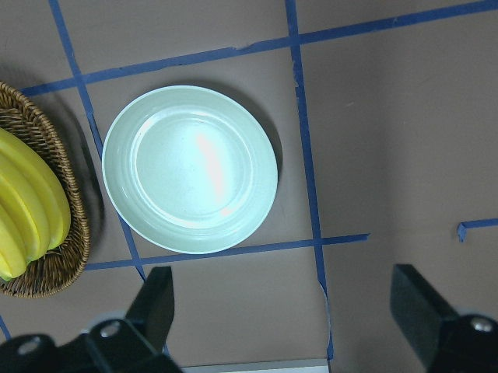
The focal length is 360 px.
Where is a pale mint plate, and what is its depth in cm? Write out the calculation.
Location: (189, 165)
Endpoints: (126, 106), (252, 232)
Apparent span = sqrt((252 - 126)**2 + (232 - 106)**2) = 178 px
Real span ~ 19.6 cm
Distance = focal length * real span / apparent span = 360 * 19.6 / 178 = 39.6 cm
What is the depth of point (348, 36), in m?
0.365
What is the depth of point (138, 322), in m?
0.108
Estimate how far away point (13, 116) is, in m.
0.412
